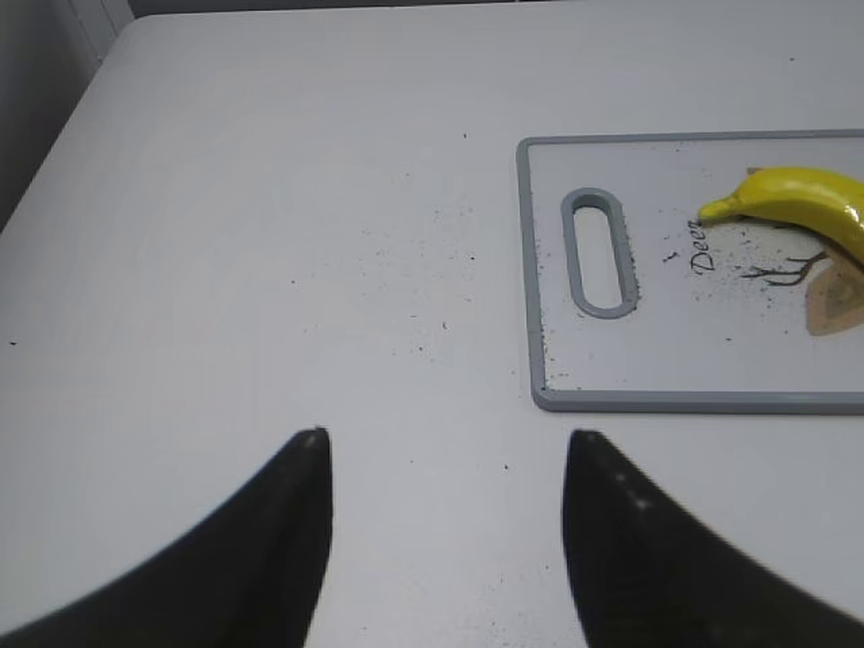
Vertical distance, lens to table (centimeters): 33
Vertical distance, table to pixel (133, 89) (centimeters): 0
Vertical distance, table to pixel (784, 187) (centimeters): 3
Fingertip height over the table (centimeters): 22
